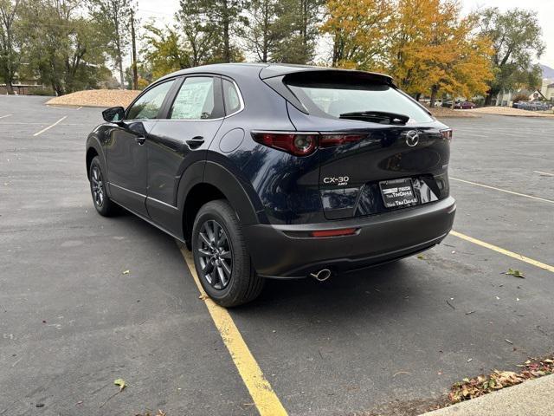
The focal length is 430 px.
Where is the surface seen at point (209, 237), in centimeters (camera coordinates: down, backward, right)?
(22, -322, -51)

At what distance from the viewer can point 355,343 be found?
9.08ft

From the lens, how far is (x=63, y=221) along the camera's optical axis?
17.0ft

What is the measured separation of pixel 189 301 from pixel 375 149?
70.4 inches

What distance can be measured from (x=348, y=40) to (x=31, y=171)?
102 ft

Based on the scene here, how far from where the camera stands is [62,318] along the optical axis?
2975 mm

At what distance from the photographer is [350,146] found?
265cm

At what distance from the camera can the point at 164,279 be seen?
366 centimetres

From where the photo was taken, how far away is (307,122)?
263 cm

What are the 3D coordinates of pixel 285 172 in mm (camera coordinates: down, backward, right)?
(-216, -2576, 50)

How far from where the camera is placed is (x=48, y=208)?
5684 mm

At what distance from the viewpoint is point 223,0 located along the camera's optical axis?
3753 cm

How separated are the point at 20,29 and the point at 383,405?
65852mm

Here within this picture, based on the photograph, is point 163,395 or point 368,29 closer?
point 163,395

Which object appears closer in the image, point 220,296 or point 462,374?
point 462,374

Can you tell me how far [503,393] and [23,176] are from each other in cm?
793

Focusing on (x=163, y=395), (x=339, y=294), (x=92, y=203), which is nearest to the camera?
(x=163, y=395)

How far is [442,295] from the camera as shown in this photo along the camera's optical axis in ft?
11.4

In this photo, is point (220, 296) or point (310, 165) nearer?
point (310, 165)

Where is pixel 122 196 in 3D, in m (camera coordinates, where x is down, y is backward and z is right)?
(-0.13, -4.59, -1.66)

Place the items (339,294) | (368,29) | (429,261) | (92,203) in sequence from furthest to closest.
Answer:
(368,29)
(92,203)
(429,261)
(339,294)

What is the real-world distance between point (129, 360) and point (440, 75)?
1455 inches

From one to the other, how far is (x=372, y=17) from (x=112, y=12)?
3220cm
